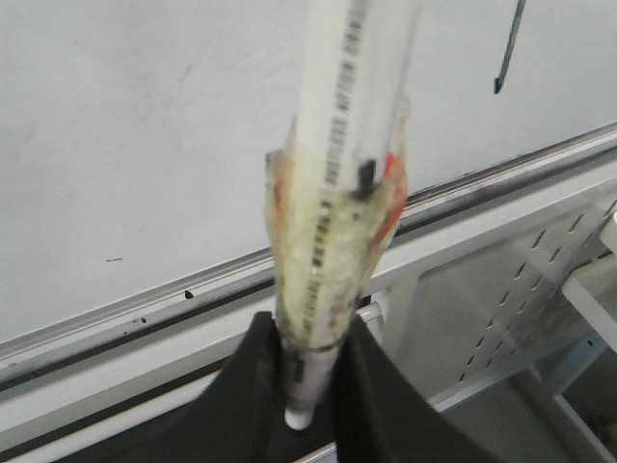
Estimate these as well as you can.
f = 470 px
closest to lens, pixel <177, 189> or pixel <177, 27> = pixel <177, 27>
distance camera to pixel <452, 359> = 0.50m
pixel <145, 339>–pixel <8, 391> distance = 0.06m
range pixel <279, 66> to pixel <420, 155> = 0.09m
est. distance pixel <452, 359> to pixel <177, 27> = 0.46m
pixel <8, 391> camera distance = 0.22m
